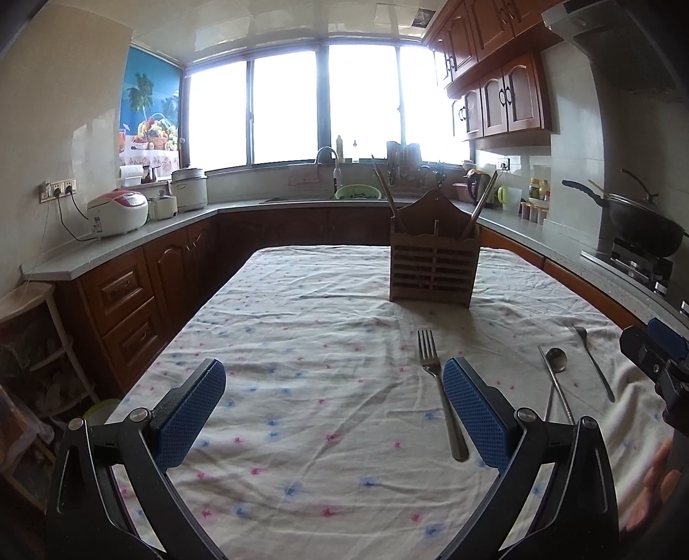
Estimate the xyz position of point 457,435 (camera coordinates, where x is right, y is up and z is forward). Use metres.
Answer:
(0.111, -0.134, 0.186)

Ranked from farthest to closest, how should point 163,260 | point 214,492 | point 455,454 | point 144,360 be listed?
point 163,260 > point 144,360 > point 455,454 > point 214,492

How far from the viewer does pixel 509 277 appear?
0.512 m

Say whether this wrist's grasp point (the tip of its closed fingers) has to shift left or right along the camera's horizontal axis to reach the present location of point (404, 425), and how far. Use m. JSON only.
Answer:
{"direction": "right", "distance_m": 0.065}

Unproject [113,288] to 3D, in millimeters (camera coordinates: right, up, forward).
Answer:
(-789, -22, 724)

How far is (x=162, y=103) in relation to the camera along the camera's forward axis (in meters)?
1.533

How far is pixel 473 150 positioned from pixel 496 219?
1.370m

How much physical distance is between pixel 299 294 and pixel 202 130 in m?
2.400

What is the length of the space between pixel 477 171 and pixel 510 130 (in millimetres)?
633

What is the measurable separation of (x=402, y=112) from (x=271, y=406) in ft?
7.745

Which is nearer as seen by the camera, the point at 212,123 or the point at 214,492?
the point at 214,492

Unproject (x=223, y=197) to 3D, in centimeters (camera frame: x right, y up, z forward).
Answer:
(-92.3, 73.0, 206.7)

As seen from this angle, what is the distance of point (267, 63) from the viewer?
5.746 feet

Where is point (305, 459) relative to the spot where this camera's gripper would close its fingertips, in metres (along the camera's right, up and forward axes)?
(-0.020, -0.106, 0.046)

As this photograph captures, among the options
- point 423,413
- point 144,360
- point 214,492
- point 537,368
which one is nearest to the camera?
point 214,492

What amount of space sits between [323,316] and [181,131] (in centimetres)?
253.7

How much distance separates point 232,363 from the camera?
0.290 m

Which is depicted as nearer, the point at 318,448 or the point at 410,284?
the point at 318,448

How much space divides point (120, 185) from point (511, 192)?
234.4 centimetres

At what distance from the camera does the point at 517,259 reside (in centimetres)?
62.5

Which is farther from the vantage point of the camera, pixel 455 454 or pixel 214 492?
pixel 455 454

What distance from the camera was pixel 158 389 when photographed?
0.237m

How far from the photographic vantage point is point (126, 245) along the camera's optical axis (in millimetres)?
791

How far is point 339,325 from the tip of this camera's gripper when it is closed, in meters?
0.238

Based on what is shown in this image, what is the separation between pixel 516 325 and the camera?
0.339 meters

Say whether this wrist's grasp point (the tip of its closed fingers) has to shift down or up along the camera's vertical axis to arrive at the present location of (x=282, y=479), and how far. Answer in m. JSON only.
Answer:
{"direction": "down", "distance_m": 0.114}

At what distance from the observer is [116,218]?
89.7 centimetres
